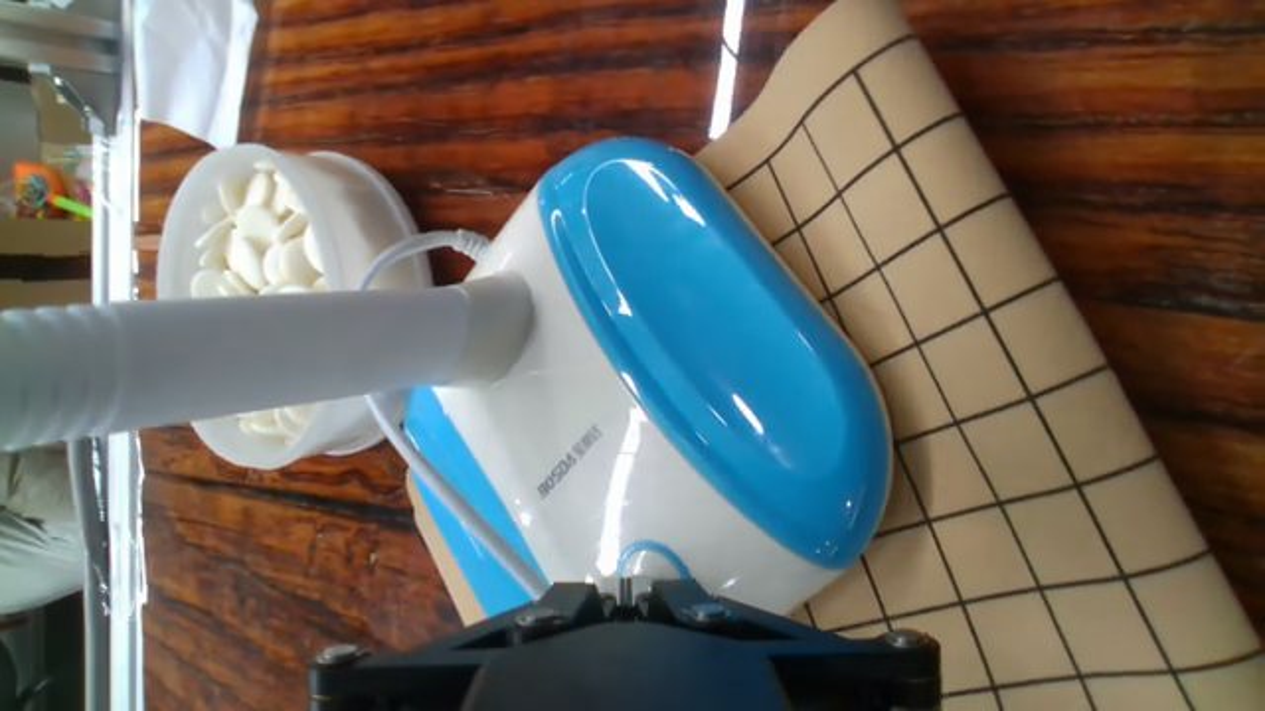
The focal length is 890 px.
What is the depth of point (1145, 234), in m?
0.22
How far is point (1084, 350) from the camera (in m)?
0.20
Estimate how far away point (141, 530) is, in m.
0.54
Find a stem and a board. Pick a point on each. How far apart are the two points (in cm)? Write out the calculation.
Stem: at (255, 356), depth ≈ 22.2 cm
Board: at (987, 356), depth ≈ 21.8 cm
Offset in the image plane ≈ 18.0 cm
Depth offset = 22.2 − 21.8 = 0.4 cm
Straight-line distance = √(offset in the image plane² + depth offset²) = √(18.0² + 0.4²) = 18.0 cm
